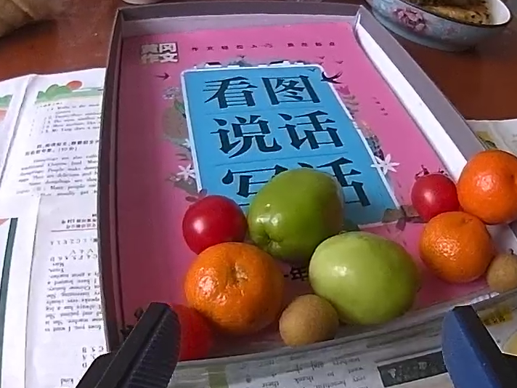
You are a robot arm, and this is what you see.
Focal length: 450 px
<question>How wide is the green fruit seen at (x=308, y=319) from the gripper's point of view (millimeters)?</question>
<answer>Width-wise, the green fruit seen at (x=308, y=319) comes in at 25 mm.</answer>
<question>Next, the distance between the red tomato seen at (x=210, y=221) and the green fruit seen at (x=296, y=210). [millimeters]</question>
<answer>distance from the red tomato seen at (x=210, y=221) to the green fruit seen at (x=296, y=210) is roughly 41 mm</answer>
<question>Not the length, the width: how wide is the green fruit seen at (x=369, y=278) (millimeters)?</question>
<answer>In reality, the green fruit seen at (x=369, y=278) is 47 mm wide.</answer>
